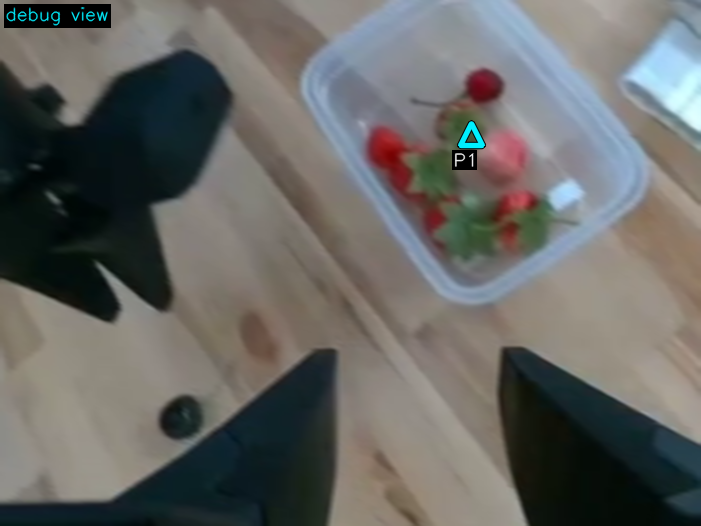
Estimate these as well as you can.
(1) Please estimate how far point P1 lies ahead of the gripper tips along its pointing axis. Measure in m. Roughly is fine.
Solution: About 0.28 metres
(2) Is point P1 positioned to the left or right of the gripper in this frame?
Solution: Right
